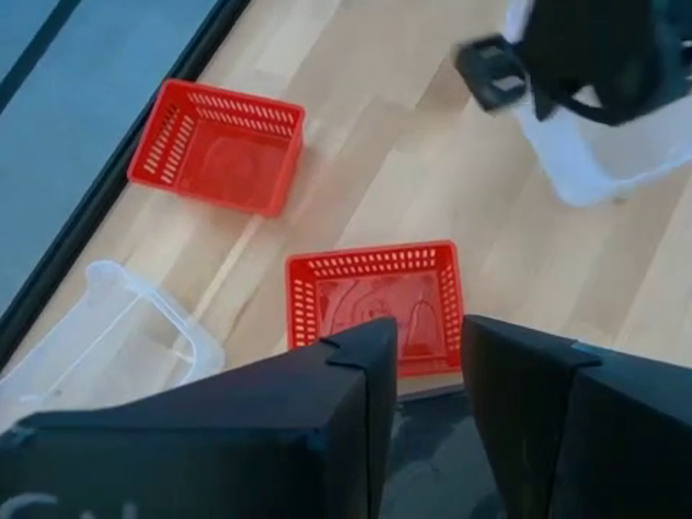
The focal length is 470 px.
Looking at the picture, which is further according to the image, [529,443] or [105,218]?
[105,218]

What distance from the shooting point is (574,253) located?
1.472 feet

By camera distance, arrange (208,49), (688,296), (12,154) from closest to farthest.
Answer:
(688,296), (208,49), (12,154)

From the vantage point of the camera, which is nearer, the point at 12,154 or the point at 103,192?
the point at 103,192

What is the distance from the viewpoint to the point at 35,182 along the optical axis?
1581mm

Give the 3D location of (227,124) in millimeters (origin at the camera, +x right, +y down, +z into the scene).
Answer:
(-129, -148, 525)

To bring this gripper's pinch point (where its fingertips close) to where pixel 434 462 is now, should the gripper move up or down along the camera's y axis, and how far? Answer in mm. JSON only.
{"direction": "down", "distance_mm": 156}

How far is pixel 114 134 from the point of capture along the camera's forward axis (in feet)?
5.250

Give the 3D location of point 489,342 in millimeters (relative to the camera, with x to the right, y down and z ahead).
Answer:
(28, 16, 89)

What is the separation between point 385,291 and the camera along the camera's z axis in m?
0.467

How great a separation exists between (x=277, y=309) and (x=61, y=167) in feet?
4.730

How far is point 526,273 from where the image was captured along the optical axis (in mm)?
450

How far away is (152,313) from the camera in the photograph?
0.490m

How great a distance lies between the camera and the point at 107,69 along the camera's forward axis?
1.680 meters

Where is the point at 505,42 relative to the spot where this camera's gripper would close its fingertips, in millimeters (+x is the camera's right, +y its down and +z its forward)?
(93, -172, 211)

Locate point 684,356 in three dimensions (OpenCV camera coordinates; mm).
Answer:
(319, 92, 411)

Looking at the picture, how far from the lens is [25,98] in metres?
1.679

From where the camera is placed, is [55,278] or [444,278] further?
[55,278]

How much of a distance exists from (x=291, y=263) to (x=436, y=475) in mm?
225

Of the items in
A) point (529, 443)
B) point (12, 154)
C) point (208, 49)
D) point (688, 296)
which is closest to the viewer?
point (529, 443)

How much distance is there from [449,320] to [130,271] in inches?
13.06

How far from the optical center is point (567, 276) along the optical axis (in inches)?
17.47

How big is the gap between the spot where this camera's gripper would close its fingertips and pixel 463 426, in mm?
334

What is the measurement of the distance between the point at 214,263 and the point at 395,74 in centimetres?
29.0

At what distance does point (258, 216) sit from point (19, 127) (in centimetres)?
157.0

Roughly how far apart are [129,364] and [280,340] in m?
0.151

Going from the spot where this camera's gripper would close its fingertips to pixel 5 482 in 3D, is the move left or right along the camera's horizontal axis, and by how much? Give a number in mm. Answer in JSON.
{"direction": "left", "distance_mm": 46}
